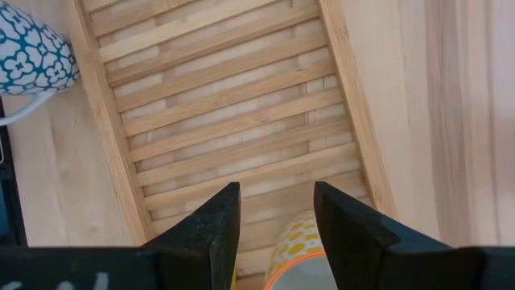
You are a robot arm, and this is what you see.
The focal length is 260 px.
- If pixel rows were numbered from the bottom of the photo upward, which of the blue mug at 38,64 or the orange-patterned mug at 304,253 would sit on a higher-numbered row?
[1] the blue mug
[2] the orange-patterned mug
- [1] the blue mug
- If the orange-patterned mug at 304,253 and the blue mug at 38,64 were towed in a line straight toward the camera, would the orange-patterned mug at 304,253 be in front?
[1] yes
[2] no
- [1] yes
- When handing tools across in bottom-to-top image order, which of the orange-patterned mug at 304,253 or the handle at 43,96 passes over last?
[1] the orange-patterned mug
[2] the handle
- [2] the handle
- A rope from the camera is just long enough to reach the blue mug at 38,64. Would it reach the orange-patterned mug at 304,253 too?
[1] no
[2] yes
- [2] yes
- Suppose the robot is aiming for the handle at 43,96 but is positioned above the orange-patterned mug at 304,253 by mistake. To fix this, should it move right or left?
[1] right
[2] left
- [2] left
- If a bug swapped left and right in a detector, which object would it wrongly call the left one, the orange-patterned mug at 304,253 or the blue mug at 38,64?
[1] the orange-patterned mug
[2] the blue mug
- [1] the orange-patterned mug
